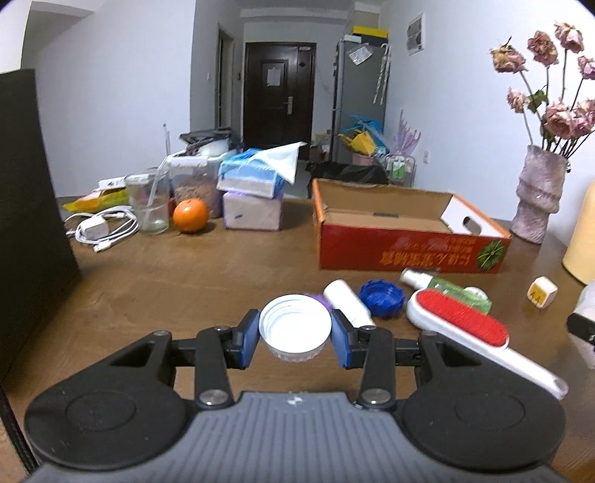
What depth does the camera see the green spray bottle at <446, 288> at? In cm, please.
31 cm.

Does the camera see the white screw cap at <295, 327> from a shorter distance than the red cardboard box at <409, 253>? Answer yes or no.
Yes.

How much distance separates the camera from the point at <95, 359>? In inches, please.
8 in.

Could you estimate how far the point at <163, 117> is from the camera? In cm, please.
233 cm.

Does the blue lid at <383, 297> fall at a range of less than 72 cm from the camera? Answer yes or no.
Yes.

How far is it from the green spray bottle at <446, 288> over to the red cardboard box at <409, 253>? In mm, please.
83 mm.

